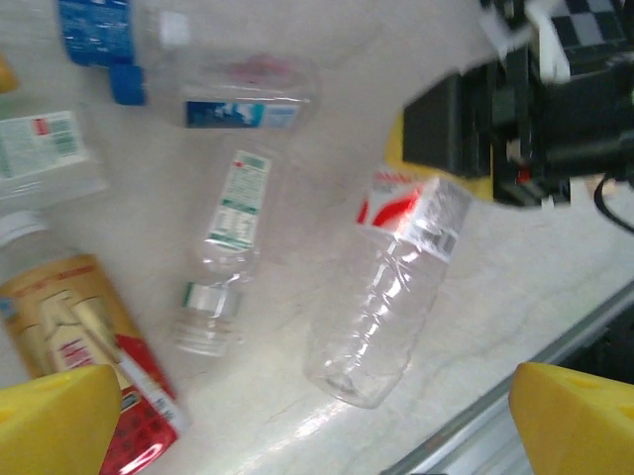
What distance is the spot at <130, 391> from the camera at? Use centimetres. 23.6 centimeters
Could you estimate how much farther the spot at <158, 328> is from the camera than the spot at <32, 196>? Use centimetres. 5.3 centimeters
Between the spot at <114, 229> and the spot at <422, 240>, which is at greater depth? the spot at <114, 229>
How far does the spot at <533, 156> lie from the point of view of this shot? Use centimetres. 19.7 centimeters
